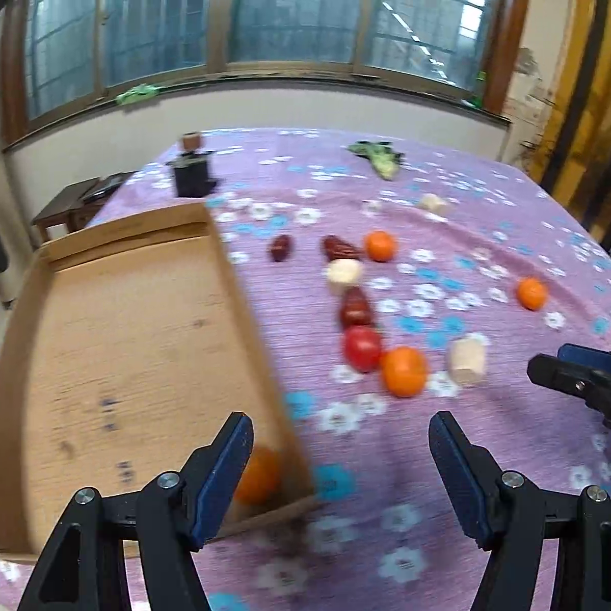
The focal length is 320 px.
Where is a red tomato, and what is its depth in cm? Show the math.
Location: (362, 341)
Opposite edges: (362, 325), (362, 372)
Apparent size = 372 − 325 = 47 px
Physical size ≈ 3.1 cm
Depth = focal length × physical size ÷ apparent size = 320 × 3.1 ÷ 47 = 21.1 cm
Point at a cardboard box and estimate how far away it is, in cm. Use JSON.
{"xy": [133, 348], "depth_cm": 19.9}
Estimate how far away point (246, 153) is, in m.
0.505
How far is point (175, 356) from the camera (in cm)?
20.3
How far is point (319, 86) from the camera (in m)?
1.003
